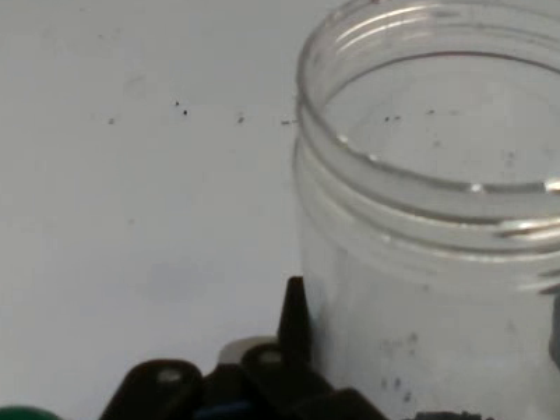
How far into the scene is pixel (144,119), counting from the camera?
451 millimetres.

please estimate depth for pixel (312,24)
513 millimetres.

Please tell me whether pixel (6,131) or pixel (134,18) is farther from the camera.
Pixel (134,18).

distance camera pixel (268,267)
361 millimetres.

